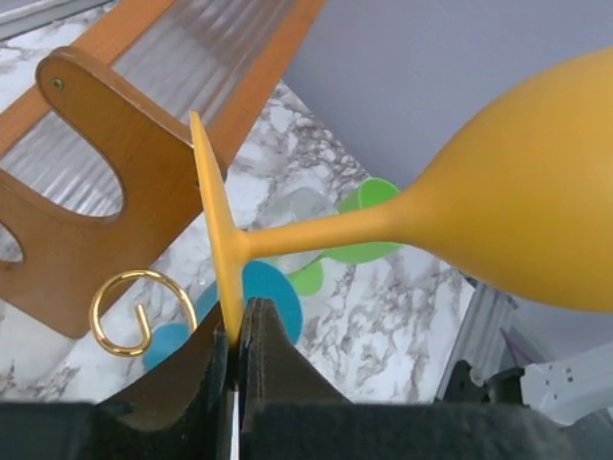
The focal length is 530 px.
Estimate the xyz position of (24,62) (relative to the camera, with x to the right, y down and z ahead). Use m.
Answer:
(-0.323, -0.193, 0.581)

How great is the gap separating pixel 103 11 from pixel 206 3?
0.417 metres

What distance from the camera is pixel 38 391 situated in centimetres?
44.2

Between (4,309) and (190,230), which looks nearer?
(4,309)

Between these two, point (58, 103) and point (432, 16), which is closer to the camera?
point (58, 103)

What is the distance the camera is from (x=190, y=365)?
0.300ft

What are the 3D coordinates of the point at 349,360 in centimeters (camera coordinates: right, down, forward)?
(5.5, 16.8, 67.7)

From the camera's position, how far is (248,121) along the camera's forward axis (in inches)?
12.50

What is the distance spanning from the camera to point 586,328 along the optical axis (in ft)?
3.024

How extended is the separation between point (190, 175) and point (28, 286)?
9.39 inches

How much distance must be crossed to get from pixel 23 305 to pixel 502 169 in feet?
1.454

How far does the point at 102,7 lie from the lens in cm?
69.8

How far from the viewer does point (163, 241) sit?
0.323 m

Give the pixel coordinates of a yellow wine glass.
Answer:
(565, 198)

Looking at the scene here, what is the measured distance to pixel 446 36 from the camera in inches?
30.00

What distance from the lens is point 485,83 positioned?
0.776 meters

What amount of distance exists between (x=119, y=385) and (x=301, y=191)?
254mm

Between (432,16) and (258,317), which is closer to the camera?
(258,317)
